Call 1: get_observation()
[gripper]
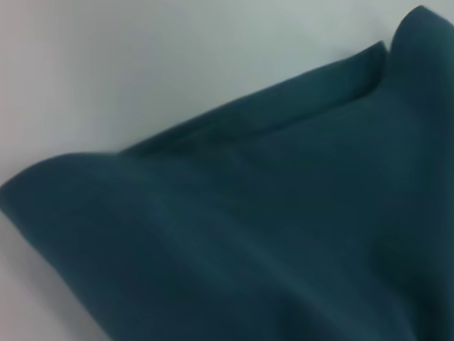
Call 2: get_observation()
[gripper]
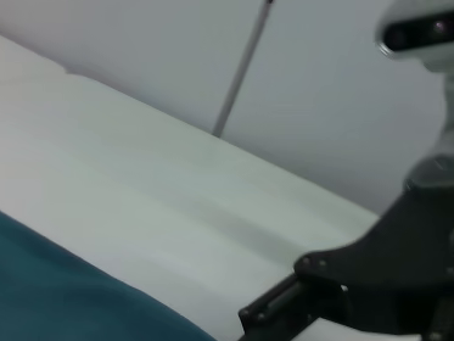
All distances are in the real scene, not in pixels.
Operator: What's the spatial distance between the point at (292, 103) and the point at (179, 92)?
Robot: 5.2 inches.
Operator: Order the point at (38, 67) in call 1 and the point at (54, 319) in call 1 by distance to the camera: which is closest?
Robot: The point at (54, 319) in call 1.
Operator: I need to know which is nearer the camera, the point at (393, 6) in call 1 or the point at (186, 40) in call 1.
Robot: The point at (186, 40) in call 1.
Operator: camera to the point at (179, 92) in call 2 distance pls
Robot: 33.4 inches.
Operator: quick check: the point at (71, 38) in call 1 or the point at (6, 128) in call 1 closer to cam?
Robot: The point at (6, 128) in call 1.
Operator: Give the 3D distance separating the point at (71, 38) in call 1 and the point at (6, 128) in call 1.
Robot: 2.3 inches.
